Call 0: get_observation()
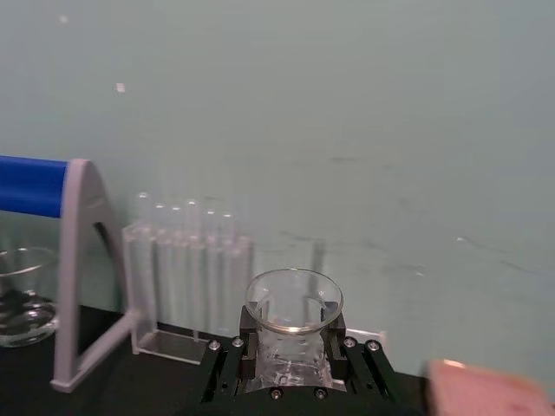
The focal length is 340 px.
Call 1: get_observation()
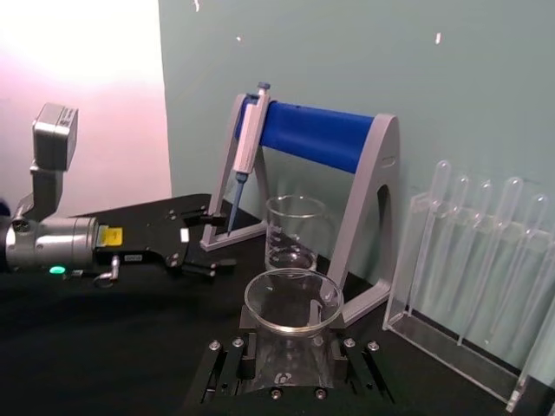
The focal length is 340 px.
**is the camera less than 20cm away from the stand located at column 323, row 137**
No

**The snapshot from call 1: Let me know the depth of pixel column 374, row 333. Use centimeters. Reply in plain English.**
About 44.0cm from the camera.

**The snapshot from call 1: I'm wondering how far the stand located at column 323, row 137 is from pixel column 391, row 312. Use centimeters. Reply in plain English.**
About 24.5cm apart.

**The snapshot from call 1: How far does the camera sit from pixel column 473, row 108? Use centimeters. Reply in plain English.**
I'd say 38.5cm.

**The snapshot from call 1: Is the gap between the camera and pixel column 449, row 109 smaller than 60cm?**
Yes

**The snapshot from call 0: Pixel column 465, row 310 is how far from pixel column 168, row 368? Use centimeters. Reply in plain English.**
Best guess: 38.8cm.

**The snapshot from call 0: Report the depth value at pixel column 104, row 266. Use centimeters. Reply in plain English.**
54.9cm from the camera.

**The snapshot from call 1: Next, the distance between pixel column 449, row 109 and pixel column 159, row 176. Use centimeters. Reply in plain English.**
89.3cm

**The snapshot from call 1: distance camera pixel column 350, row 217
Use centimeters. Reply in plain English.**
Close to 39.8cm.

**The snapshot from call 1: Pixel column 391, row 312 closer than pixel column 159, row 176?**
Yes

